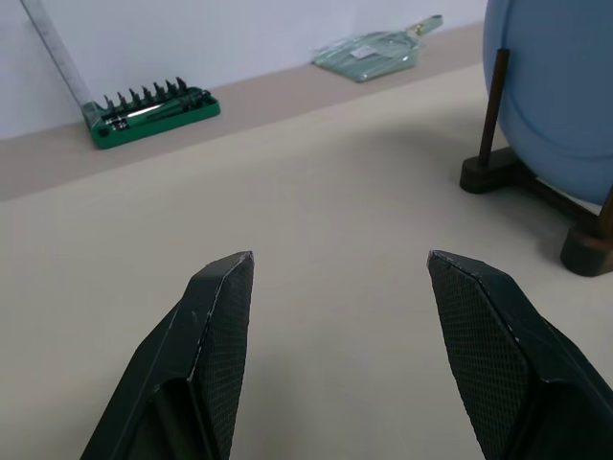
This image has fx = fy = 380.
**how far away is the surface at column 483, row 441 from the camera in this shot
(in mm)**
73 mm

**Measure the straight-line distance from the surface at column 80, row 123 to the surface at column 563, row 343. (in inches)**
23.0 in

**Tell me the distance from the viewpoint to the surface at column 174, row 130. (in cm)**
45.0 cm

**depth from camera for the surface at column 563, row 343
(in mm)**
62 mm

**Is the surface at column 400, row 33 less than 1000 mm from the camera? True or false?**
true

